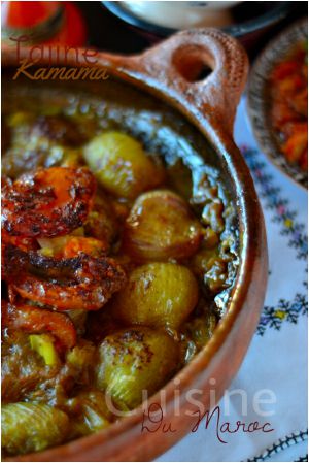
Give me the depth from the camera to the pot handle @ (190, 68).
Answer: Approx. 56.2 cm.
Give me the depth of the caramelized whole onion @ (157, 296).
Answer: Approx. 48.7 cm.
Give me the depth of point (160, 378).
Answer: Approx. 46.4 cm.
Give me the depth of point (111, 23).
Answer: Approx. 67.8 cm.
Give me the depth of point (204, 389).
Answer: Approx. 44.5 cm.
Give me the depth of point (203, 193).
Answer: Approx. 53.1 cm.
